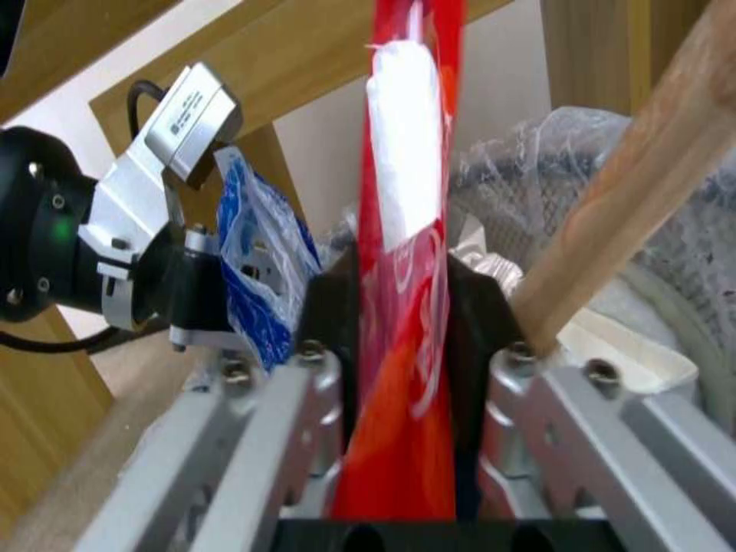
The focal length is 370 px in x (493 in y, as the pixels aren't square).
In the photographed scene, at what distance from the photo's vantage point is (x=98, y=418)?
1028mm

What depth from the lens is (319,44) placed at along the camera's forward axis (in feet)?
1.269

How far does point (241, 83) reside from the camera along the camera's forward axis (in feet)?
1.365

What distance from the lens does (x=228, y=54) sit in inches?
15.99

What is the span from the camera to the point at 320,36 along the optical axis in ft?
1.258

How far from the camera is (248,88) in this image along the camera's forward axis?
416mm

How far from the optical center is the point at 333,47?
15.13 inches

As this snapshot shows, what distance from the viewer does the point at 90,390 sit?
40.17 inches
